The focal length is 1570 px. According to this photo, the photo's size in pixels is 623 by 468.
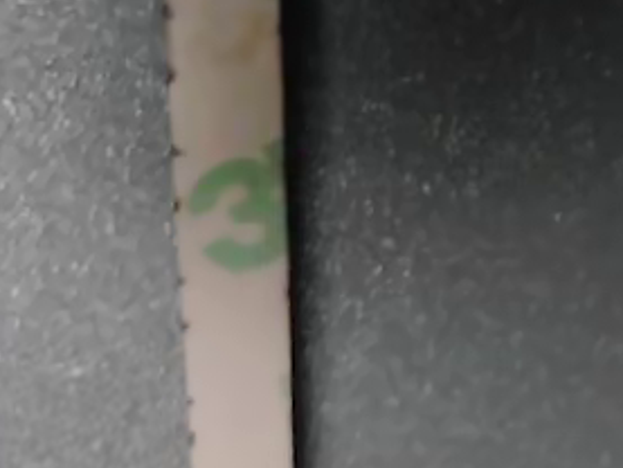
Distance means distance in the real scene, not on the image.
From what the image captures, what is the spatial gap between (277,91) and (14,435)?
50mm

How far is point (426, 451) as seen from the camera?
0.175 metres

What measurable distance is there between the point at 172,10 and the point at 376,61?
0.021 meters

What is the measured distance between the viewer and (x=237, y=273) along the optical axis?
0.160 m

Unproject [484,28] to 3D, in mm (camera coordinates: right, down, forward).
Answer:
(18, -21, 155)

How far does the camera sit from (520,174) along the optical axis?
16.1 cm

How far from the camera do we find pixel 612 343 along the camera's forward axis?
6.71 inches

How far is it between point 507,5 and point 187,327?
4.8 cm

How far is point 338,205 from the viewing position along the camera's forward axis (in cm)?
16.2

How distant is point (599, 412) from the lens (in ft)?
0.572

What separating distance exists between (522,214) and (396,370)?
0.023 meters

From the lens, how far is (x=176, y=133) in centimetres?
15.4

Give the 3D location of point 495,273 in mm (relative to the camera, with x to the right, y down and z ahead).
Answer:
(20, 4, 166)

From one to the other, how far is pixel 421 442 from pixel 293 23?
5.1 cm

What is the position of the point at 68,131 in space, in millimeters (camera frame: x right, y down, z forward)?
(-25, -11, 157)

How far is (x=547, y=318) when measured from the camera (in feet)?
0.554

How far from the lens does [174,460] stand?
0.567 ft

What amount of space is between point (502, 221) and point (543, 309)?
0.038 feet
